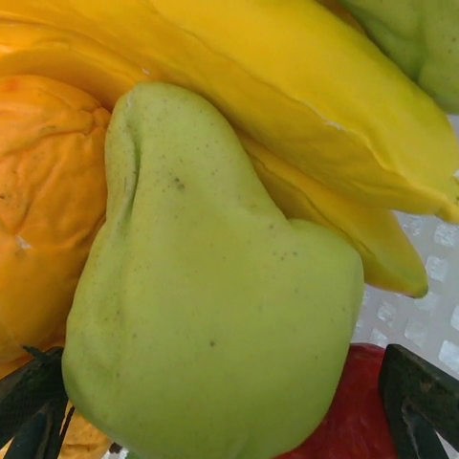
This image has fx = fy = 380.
Say right or left: which way should the fake fruit near (15, 148) move to be centred horizontally in this photo?
Right
For the gripper to reach the fake fruit near (15, 148), is the correct image-space direction down or up?
Up
